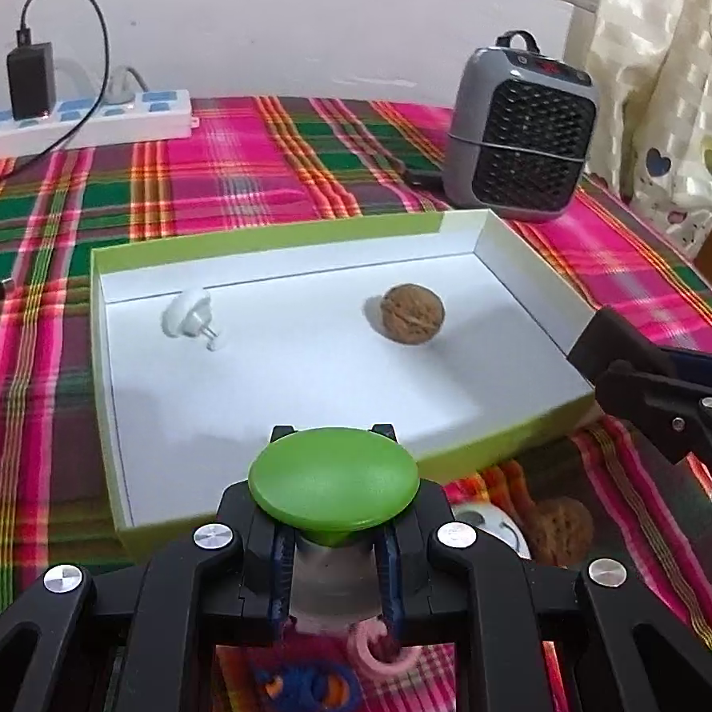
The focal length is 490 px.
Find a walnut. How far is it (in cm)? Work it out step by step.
Location: (413, 314)
Endpoints: (382, 314), (444, 314)
Size in pixels = 444 - 382 = 62 px
Actual size ≈ 3.1 cm
Distance from the camera = focal length * actual size / size in pixels = 490 * 3.1 / 62 = 24.5 cm
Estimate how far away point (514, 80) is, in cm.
29.1
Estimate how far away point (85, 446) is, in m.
0.178
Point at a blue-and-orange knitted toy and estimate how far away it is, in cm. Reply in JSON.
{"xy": [311, 694], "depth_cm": 11.1}
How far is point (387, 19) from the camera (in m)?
0.544
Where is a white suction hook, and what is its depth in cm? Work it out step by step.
Location: (186, 318)
Endpoints: (164, 330), (211, 317)
Size in pixels = sqrt((211 - 164)^2 + (330 - 317)^2) = 49 px
Actual size ≈ 2.3 cm
Distance from the camera = focal length * actual size / size in pixels = 490 * 2.3 / 49 = 23.0 cm
